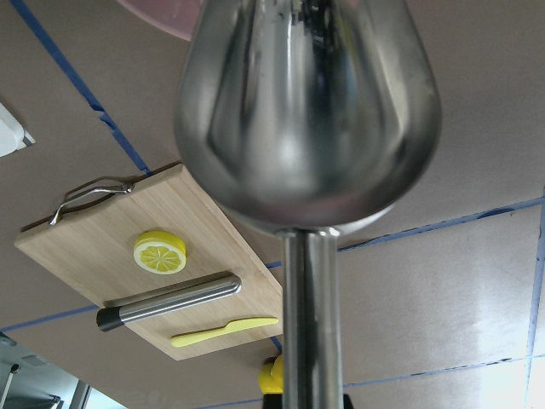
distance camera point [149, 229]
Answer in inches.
It's about 17.6 in away.
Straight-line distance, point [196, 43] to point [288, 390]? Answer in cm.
About 10.1 cm apart.
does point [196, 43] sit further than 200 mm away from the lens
nope
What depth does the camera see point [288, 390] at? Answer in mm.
Point [288, 390] sits about 101 mm away.
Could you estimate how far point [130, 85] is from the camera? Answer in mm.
I'd say 348 mm.
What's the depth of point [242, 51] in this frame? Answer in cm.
The camera is 10.5 cm from point [242, 51].
